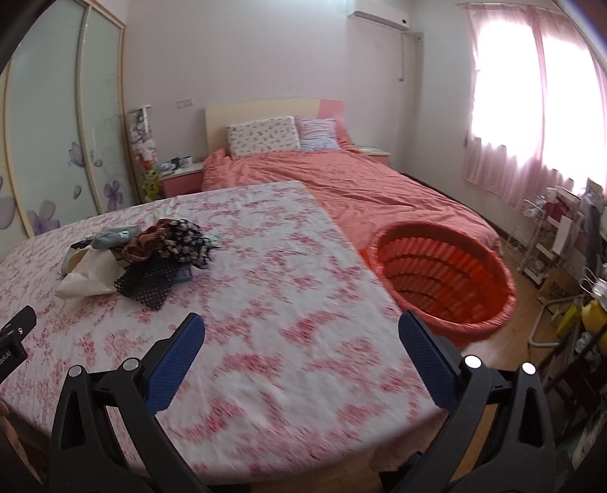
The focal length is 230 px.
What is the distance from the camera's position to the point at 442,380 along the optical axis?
66 millimetres

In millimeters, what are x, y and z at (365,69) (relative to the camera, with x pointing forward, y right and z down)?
(2167, 757, -2142)

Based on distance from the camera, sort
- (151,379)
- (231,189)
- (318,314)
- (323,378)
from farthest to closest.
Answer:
(231,189) > (318,314) > (323,378) > (151,379)

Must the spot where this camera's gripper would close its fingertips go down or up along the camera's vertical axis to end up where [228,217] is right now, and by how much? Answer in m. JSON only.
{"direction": "up", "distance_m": 0.097}

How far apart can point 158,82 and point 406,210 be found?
2.509 meters

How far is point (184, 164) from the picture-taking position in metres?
2.013

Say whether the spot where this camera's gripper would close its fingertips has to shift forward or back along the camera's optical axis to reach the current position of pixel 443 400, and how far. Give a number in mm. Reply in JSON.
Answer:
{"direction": "back", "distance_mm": 68}

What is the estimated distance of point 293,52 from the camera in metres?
1.863

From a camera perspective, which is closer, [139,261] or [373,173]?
[139,261]

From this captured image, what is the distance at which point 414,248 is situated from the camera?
0.474m

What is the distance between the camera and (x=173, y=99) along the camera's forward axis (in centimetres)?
175.6

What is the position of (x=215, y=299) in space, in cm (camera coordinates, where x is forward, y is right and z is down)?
(27.2, -10.8, 6.5)

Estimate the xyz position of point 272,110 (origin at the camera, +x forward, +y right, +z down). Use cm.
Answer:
(210.3, -31.2, -140.0)

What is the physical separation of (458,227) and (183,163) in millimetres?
2326

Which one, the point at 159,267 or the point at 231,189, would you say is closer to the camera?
the point at 159,267

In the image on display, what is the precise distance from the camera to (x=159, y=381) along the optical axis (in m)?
0.065

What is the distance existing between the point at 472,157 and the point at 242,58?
2.644 meters

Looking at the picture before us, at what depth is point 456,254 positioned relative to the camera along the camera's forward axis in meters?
0.432

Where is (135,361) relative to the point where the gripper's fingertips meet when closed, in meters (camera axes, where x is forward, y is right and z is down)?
(-0.066, -0.063, 0.006)

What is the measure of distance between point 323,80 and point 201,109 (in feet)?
4.452

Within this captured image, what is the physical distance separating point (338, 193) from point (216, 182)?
32.06 inches

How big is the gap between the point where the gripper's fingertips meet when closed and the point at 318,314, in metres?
0.135

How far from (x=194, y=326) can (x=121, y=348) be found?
20.0 centimetres

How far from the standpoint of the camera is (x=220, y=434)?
0.141 m

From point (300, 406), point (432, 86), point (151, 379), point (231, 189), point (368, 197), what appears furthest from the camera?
point (432, 86)

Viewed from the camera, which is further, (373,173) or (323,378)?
(373,173)

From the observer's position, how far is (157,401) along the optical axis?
0.059 m
